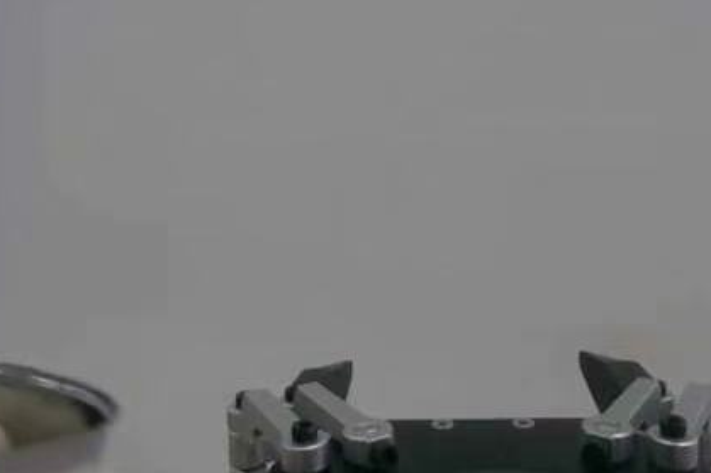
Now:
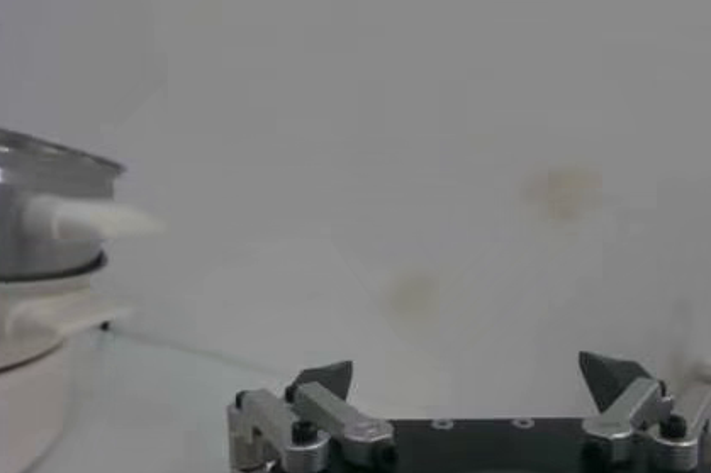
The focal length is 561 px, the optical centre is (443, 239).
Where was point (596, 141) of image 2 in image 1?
[661, 297]
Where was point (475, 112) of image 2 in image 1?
[520, 279]
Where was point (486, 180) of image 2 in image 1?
[539, 353]
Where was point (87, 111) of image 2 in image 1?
[127, 314]
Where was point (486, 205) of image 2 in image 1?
[542, 382]
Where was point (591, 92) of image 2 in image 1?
[647, 244]
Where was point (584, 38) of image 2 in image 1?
[630, 187]
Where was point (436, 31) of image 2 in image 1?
[470, 199]
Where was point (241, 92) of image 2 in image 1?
[275, 281]
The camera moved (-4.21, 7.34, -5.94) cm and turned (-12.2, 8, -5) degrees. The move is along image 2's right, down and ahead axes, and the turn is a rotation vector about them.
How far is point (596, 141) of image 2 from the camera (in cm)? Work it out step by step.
In image 1: (661, 297)
Lens distortion: small
With the camera's turn undone = (661, 297) rotated by (12.2, -8, 5) degrees = (574, 192)
Parallax in y = 192 - 141 = 51 px
Pixels from centre = 192 - 239 = -47 px
Depth = (focal length * move down - pixels from centre * move ahead) / parallax = (561 * 7.34 - (-47) * (-5.94)) / 51 = (4117.74 - 279.18) / 51 = 3838.56 / 51 = 75.3 cm
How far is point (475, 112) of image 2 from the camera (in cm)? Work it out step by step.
In image 1: (520, 279)
Lens distortion: small
With the camera's turn undone = (520, 279) rotated by (12.2, -8, 5) degrees = (443, 162)
Parallax in y = 162 - 112 = 50 px
Pixels from centre = 162 - 239 = -77 px
Depth = (focal length * move down - pixels from centre * move ahead) / parallax = (561 * 7.34 - (-77) * (-5.94)) / 50 = (4117.74 - 457.38) / 50 = 3660.36 / 50 = 73.2 cm
